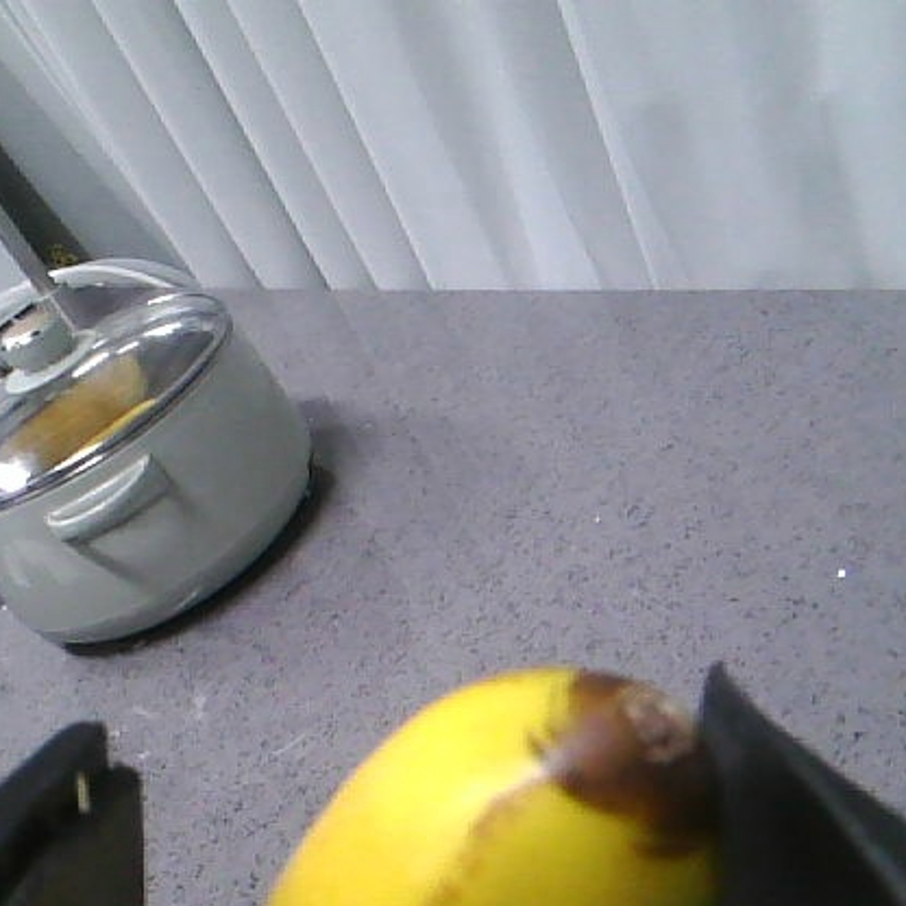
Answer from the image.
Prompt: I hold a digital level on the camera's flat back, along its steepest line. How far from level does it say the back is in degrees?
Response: 60°

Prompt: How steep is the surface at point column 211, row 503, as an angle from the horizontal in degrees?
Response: 86°

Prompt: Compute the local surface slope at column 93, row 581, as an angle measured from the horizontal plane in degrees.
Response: 86°

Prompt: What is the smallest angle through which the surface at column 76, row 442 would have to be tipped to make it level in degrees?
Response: 3°

